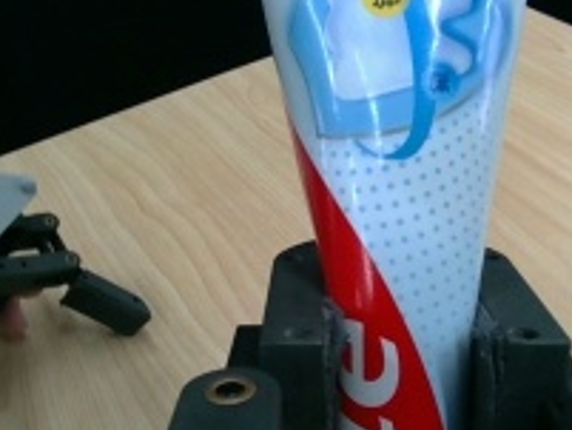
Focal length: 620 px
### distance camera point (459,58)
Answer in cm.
It's 7.0 centimetres away.

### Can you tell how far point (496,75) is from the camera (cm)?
Roughly 7.2 centimetres.

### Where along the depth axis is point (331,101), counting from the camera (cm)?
Roughly 7.2 centimetres from the viewpoint.

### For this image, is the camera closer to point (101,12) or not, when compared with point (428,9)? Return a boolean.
False

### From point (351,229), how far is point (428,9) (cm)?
That's roughly 2.6 centimetres.

